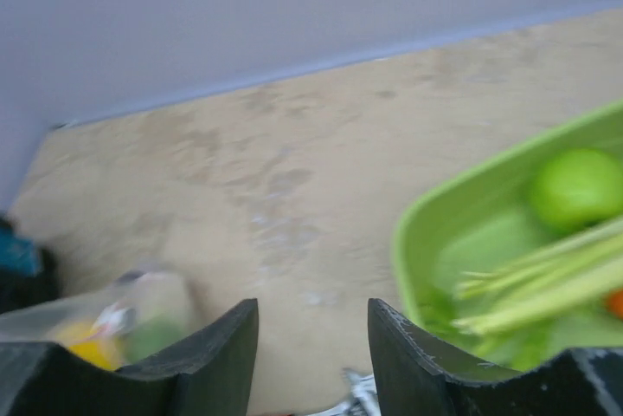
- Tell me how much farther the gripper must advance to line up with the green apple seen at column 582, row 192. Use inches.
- About 5.7 in, forward only.
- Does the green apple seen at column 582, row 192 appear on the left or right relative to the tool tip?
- For the green apple seen at column 582, row 192, it's right.
